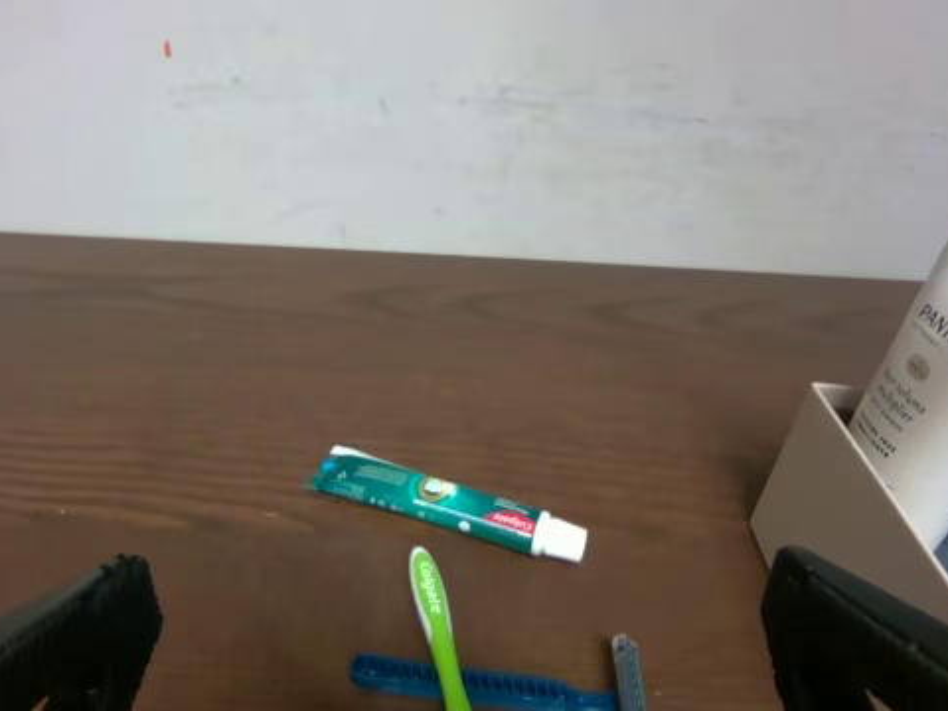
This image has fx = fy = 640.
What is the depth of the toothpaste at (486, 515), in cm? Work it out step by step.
Physical span ≈ 14.0 cm
Edge pixels: (322, 465), (583, 545)
Span in pixels = √((583 − 322)² + (545 − 465)²) = 273 px
Distance from the camera = focal length × physical span ÷ span in pixels = 640 × 14.0 ÷ 273 = 32.8 cm
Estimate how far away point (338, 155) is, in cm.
56.5
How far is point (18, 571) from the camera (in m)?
0.284
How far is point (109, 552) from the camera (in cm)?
29.7
